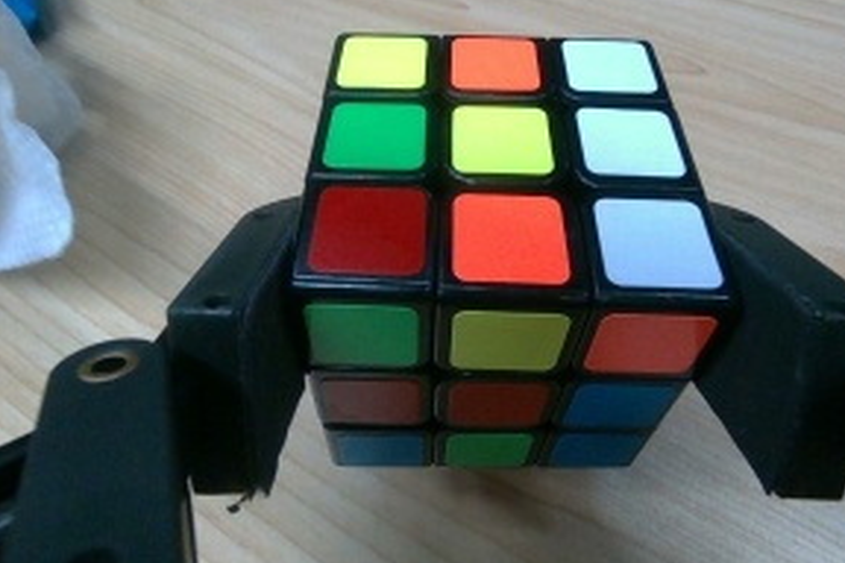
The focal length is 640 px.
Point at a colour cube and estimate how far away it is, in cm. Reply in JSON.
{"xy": [514, 294], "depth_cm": 7.4}
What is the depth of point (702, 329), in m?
0.08
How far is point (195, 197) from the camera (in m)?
0.21
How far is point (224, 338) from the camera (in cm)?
6.5
